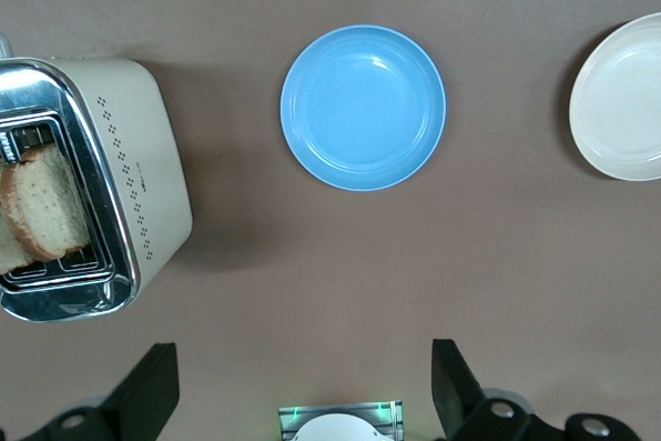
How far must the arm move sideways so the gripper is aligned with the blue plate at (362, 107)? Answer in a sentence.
Lining my fingers up with the blue plate takes a sideways move of 43 mm to the right.
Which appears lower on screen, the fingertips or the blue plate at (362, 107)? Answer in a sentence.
In the camera image, the fingertips appear lower than the blue plate at (362, 107).
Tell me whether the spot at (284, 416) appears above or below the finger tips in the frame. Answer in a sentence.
The spot at (284, 416) appears below the finger tips in the frame.
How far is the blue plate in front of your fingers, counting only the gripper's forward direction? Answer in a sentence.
The approach depth from the fingertips to the blue plate is about 378 mm.
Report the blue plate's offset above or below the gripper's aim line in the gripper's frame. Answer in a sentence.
In the gripper's frame, the blue plate sits relative to its pointing line, up or down, at 129 mm up.
